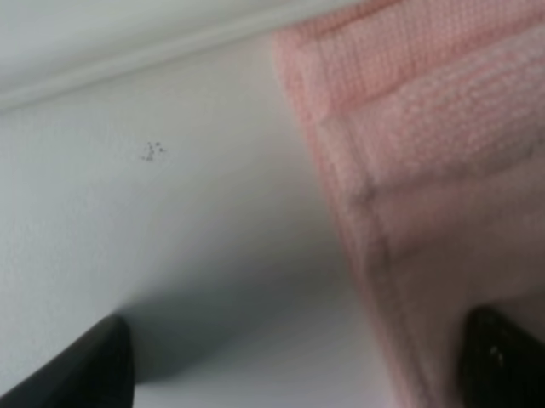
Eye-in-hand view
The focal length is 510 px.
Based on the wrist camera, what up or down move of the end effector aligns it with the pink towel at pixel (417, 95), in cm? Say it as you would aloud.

Up six centimetres.

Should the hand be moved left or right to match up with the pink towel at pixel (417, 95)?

Right.

